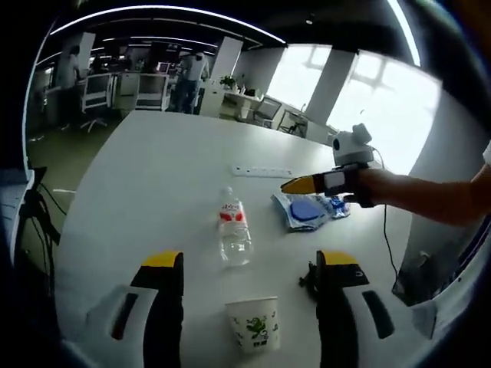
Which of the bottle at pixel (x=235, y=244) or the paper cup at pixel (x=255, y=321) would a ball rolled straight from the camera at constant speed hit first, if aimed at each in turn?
The paper cup
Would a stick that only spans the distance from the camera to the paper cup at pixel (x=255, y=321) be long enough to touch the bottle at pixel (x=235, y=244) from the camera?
No
